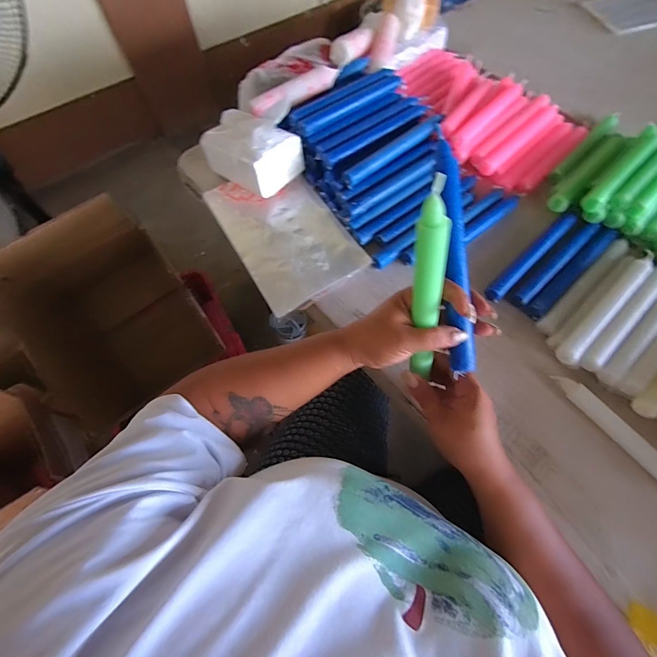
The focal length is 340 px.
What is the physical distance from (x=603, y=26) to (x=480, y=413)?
3.288 ft

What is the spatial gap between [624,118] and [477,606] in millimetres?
904

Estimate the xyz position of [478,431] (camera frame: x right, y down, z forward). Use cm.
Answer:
(13.7, 9.4, 30.9)

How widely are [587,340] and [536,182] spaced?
278 mm

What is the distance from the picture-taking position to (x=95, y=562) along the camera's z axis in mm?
169

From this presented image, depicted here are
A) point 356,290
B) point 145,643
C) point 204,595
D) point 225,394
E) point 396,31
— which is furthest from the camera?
point 396,31

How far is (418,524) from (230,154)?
514 millimetres

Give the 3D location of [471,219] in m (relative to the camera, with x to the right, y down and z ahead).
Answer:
(0.211, -0.161, 0.499)

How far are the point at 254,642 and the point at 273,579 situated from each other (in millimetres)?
31

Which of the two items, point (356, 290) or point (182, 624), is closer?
point (182, 624)

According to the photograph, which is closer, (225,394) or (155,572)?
(155,572)

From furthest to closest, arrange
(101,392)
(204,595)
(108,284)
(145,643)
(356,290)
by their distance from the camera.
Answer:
1. (101,392)
2. (108,284)
3. (356,290)
4. (204,595)
5. (145,643)

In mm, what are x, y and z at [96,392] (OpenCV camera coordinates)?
(-677, 186, 987)

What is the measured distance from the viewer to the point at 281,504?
0.23m

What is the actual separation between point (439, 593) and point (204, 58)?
2.10 metres

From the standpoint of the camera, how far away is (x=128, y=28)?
1.34 meters

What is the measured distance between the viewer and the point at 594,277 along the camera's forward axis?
0.45 metres

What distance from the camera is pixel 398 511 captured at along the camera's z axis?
267mm

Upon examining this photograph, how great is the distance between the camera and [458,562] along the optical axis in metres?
0.25

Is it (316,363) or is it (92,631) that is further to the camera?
(316,363)

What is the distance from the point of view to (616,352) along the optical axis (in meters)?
0.39

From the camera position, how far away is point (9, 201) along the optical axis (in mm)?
940

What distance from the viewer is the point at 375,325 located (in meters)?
0.32
